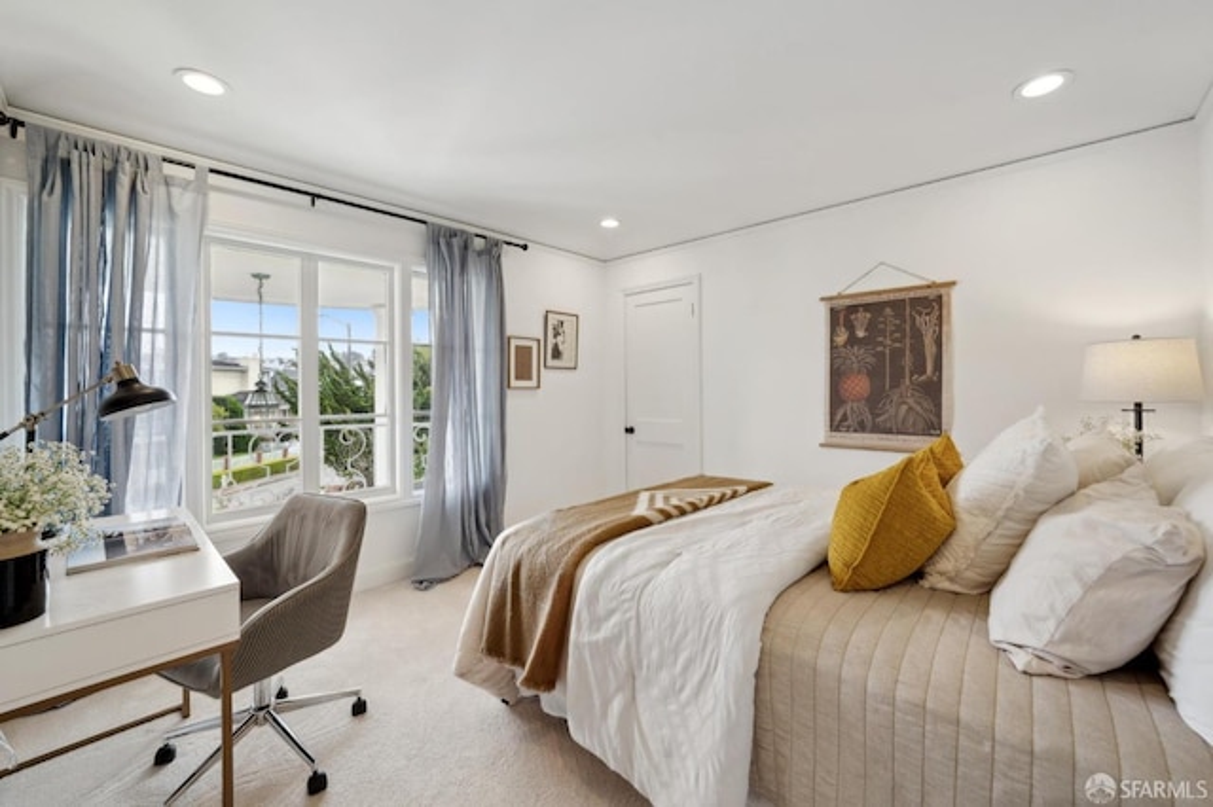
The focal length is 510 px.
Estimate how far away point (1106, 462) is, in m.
1.659
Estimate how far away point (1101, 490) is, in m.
1.411
